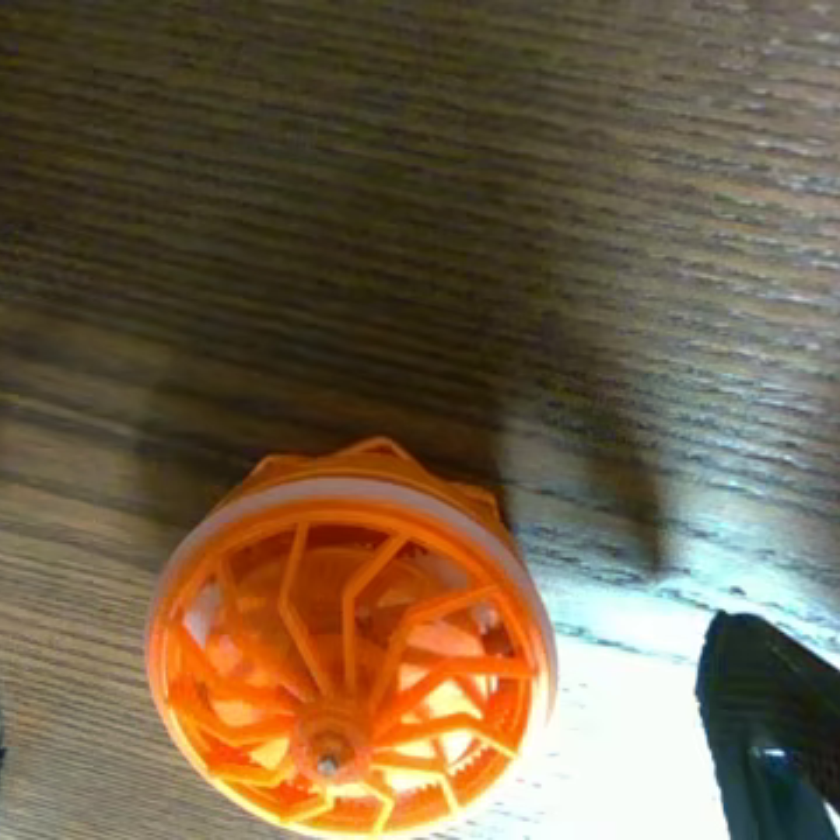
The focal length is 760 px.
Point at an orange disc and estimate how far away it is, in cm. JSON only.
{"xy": [351, 642], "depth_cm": 8.9}
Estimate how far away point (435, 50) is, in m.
0.10
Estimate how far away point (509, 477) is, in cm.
10.9
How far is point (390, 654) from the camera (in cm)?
9.0
